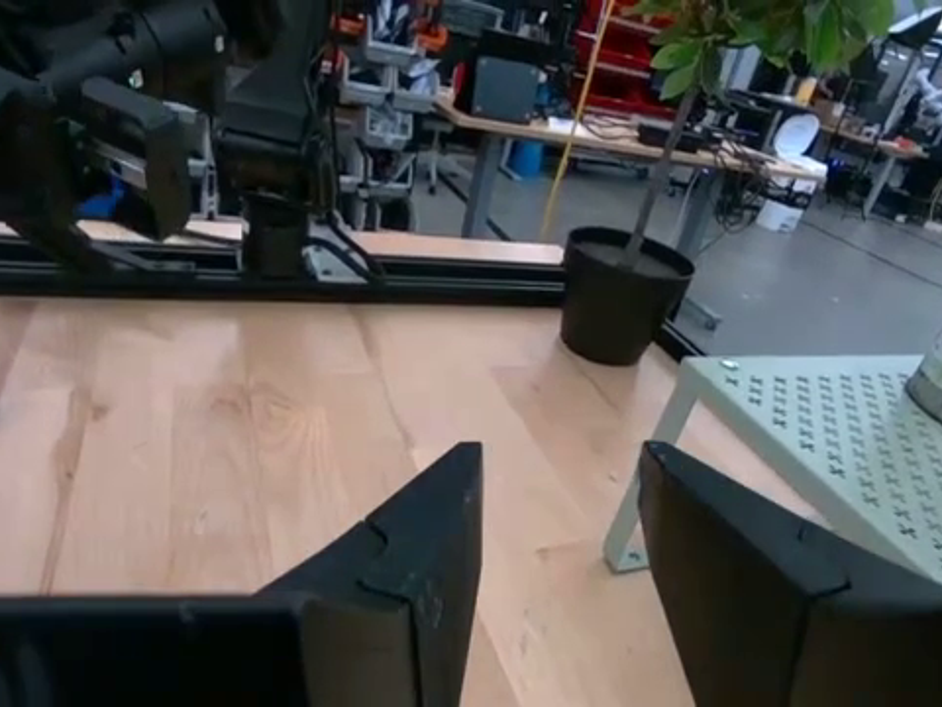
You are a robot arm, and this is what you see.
The distance from the fingertips to the stand at (846, 433) is twenty-one centimetres.
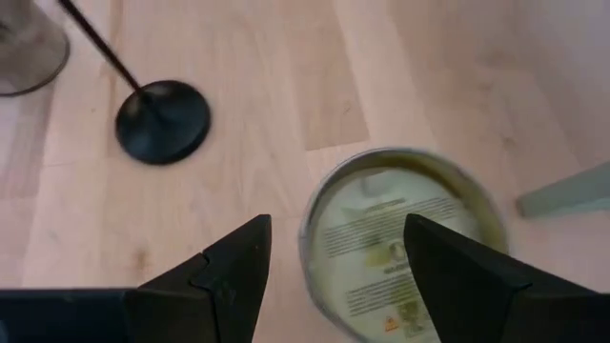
The distance from the fingertips to the black holder at (163, 120) is seventeen centimetres.
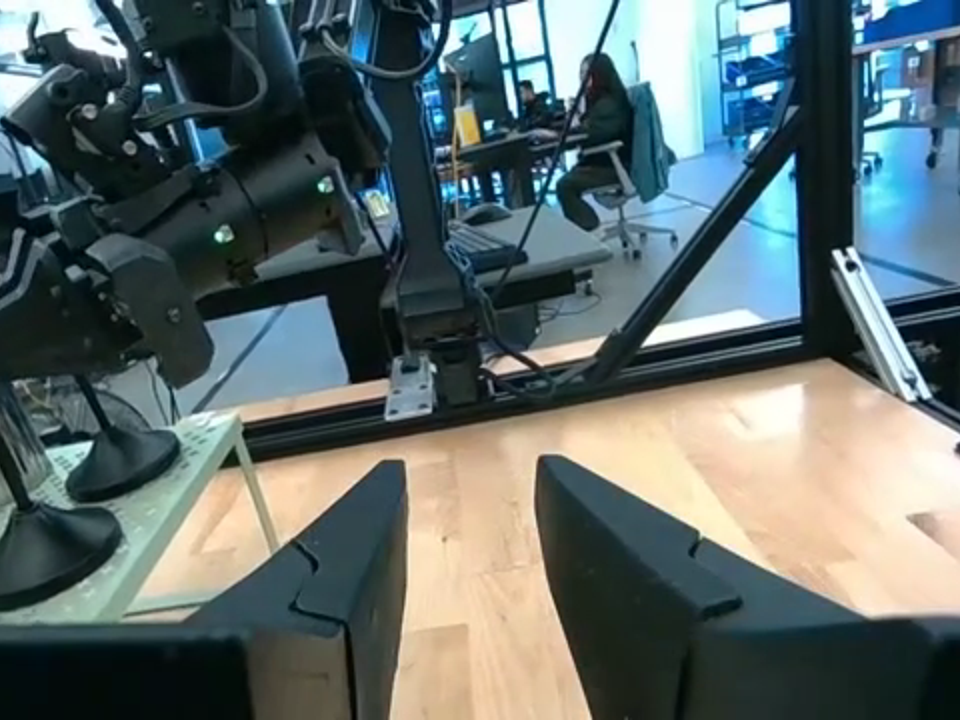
The distance from the fingertips to the stand at (41, 561) is twenty-six centimetres.
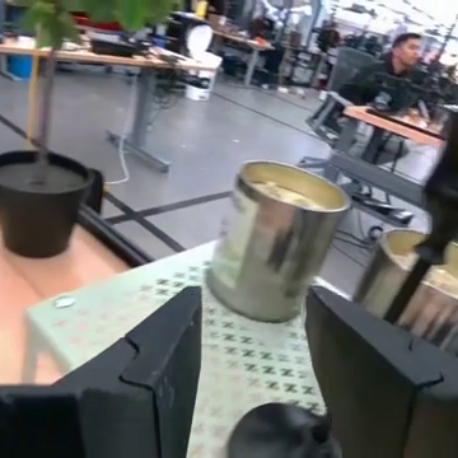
The distance from the fingertips to the brass cup at (276, 255) is fifteen centimetres.
